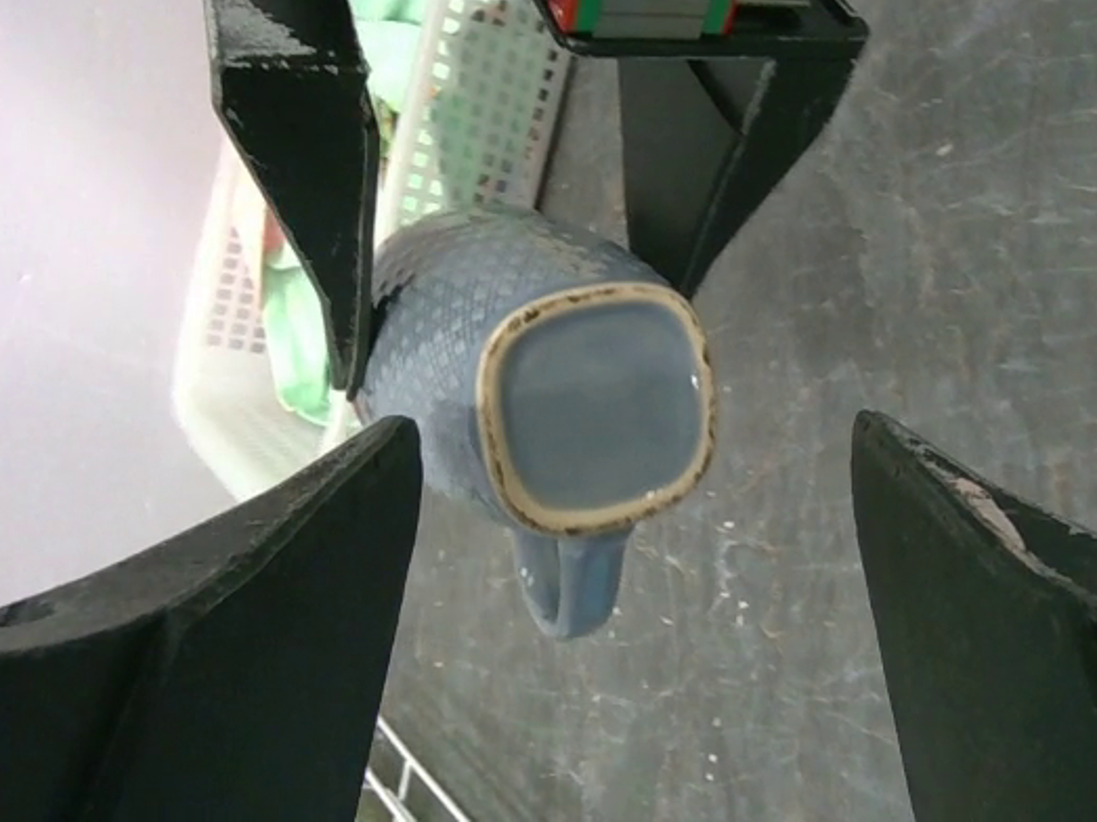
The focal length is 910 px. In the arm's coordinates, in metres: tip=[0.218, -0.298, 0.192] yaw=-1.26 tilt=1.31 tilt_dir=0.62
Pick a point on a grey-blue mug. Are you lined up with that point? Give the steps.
Grey-blue mug: at (542, 359)
Going straight down, the gripper lands at: (640, 435)
Error right in the image ≈ -0.004 m
Error up in the image ≈ 0.011 m
Image right, in the arm's axes = (cos(yaw), sin(yaw)) = (cos(-1.26), sin(-1.26)) = (0.306, -0.952)
Image up, in the arm's axes = (-sin(yaw), cos(yaw)) = (0.952, 0.306)
Move = error right × image right + error up × image up = -0.004 × (0.306, -0.952) + 0.011 × (0.952, 0.306) = (0.009, 0.007) m
Goal = tip + move = (0.218, -0.298) + (0.009, 0.007) = (0.227, -0.291) m
Distance to move = √(0.009² + 0.007²) = 0.011 m
Lined up (within 0.02 m)? 0.011 < 0.02, so yes
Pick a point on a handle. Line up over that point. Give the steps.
Handle: at (567, 569)
Going straight down, the gripper lands at: (640, 435)
Error right in the image ≈ -0.037 m
Error up in the image ≈ -0.021 m
Image right, in the arm's axes = (cos(yaw), sin(yaw)) = (cos(-1.26), sin(-1.26)) = (0.306, -0.952)
Image up, in the arm's axes = (-sin(yaw), cos(yaw)) = (0.952, 0.306)
Move = error right × image right + error up × image up = -0.037 × (0.306, -0.952) + (-0.021) × (0.952, 0.306) = (-0.031, 0.029) m
Goal = tip + move = (0.218, -0.298) + (-0.031, 0.029) = (0.187, -0.269) m
Distance to move = √((-0.031)² + 0.029²) = 0.042 m
Already lined up (within 0.02 m)? 0.042 ≥ 0.02, so no
